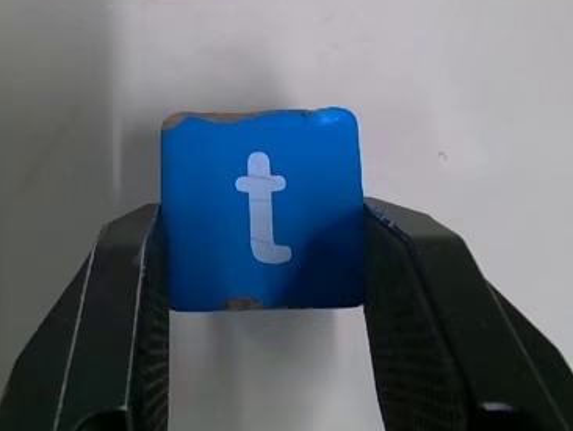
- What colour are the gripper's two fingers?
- Black or very dark grey
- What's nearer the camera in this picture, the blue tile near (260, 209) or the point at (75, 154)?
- the blue tile near (260, 209)
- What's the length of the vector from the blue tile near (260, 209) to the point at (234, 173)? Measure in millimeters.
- about 7 millimeters
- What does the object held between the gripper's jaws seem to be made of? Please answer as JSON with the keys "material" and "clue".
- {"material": "probably painted wood or fibreboard", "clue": "brown material shows where the coating has worn away at the edges"}
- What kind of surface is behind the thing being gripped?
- It is a plain, smooth, pale grey or off-white surface.
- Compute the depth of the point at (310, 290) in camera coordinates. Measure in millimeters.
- about 96 millimeters
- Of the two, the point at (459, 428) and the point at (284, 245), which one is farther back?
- the point at (284, 245)
